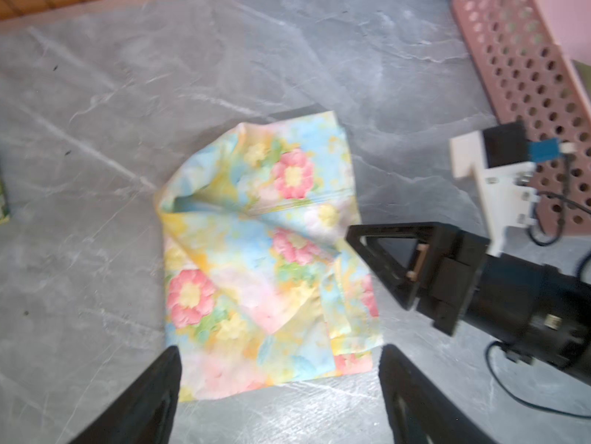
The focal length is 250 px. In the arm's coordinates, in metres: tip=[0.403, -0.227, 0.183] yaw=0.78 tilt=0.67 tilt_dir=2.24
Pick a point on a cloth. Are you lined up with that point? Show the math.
Cloth: at (272, 309)
Where the gripper would land if lowered straight down: (268, 312)
Offset right in the image: about 0.004 m
Offset up in the image: about 0.003 m
Image right, in the arm's axes = (cos(yaw), sin(yaw)) = (cos(0.78), sin(0.78)) = (0.711, 0.703)
Image up, in the arm's axes = (-sin(yaw), cos(yaw)) = (-0.703, 0.711)
Move = offset right * image right + offset up * image up = 0.004 * (0.711, 0.703) + 0.003 * (-0.703, 0.711) = (0.001, 0.005) m
Goal = tip + move = (0.403, -0.227) + (0.001, 0.005) = (0.404, -0.222) m
Length of the move = sqrt(0.001^2 + 0.005^2) = 0.005 m
Lined up (within 0.02 m)? 0.005 < 0.02, so yes
